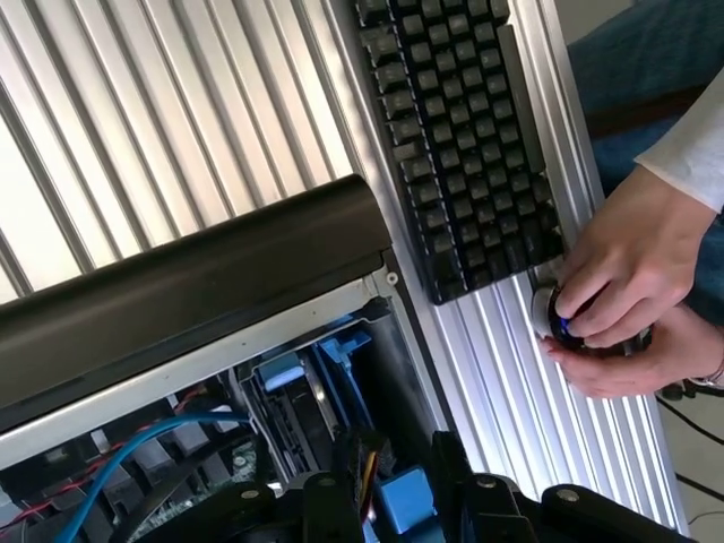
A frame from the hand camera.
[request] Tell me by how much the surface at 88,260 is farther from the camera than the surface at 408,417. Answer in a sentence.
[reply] My estimate is 62 millimeters.
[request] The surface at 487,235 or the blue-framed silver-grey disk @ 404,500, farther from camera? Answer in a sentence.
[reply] My answer is the surface at 487,235.
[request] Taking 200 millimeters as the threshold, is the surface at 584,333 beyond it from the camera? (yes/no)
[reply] Yes
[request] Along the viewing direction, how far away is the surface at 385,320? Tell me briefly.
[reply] About 222 millimeters.
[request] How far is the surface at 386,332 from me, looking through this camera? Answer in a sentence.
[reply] The surface at 386,332 sits about 227 millimeters away.
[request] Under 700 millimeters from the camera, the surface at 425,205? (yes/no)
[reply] Yes
